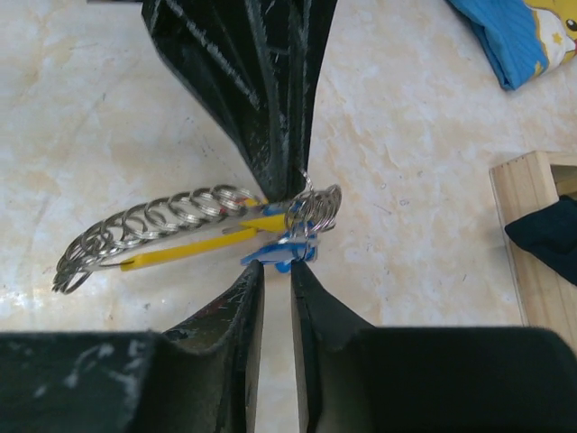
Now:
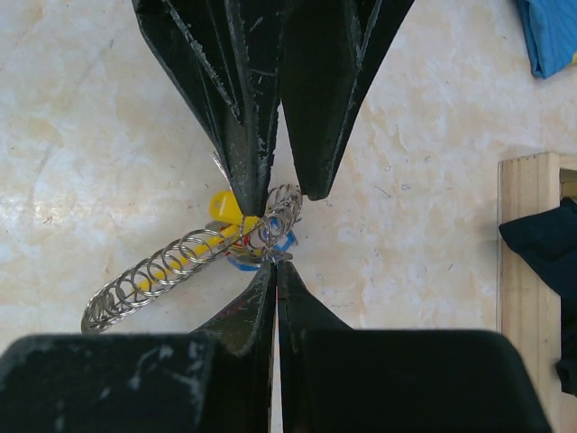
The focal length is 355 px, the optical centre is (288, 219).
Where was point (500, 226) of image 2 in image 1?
[506, 227]
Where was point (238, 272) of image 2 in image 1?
hidden
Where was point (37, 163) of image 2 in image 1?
[35, 214]
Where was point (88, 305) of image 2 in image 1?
hidden
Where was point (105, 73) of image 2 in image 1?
[99, 123]
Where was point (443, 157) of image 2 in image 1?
[434, 170]
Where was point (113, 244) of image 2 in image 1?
[115, 288]
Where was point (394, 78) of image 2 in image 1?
[374, 103]
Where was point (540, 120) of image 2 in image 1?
[519, 127]
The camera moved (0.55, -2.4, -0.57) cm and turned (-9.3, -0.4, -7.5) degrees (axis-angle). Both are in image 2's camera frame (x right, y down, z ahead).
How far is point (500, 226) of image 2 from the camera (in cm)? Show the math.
Same point in image 1: (506, 227)
Lens distortion: small
With the camera's turn undone = (506, 227) rotated by (9.3, 0.4, 7.5) degrees = (511, 198)
Shift in y = 198 - 226 = -28 px
Pixels from centre = 198 - 219 = -21 px
Depth = (focal length · move down - pixels from centre · move ahead) / shift = (355 · (-2.4) - (-21) · (-0.57)) / (-28) = (-852 - 11.97) / (-28) = -863.97 / (-28) = 30.9 cm
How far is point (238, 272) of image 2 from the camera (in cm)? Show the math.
Same point in image 1: hidden, so can't triangulate
Depth ≈ 26.3 cm
